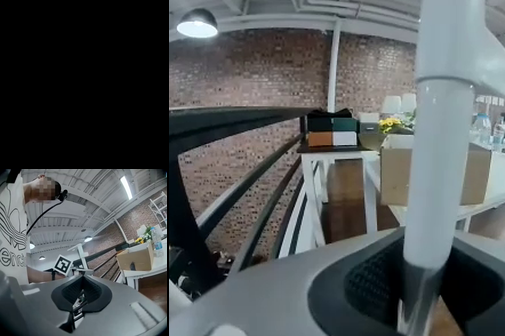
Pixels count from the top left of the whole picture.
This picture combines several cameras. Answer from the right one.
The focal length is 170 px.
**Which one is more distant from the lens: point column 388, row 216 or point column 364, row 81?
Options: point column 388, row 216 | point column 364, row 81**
point column 364, row 81

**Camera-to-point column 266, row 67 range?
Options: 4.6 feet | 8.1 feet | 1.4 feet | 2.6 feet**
8.1 feet

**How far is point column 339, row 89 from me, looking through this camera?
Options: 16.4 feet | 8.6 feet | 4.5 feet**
8.6 feet

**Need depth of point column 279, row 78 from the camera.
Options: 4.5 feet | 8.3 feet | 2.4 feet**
8.3 feet

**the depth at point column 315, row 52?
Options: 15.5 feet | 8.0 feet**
8.0 feet

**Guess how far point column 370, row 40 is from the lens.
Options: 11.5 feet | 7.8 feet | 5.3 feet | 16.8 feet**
7.8 feet

